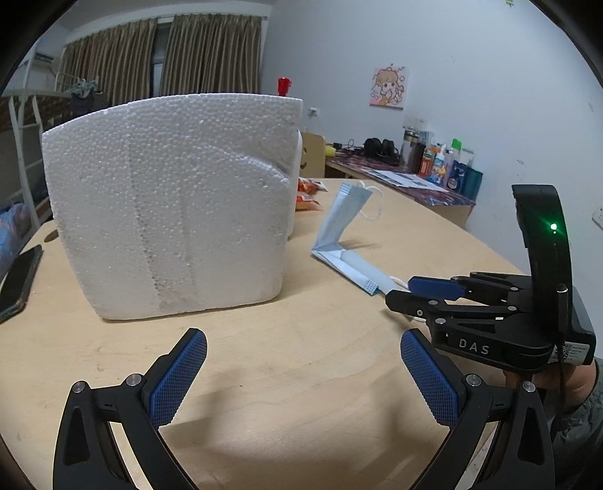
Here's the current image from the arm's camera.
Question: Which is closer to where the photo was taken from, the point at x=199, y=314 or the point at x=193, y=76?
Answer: The point at x=199, y=314

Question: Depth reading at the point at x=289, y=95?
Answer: 214.7 cm

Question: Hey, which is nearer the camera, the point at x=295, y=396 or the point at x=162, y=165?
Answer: The point at x=162, y=165

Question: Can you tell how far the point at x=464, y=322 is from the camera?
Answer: 11.4 cm

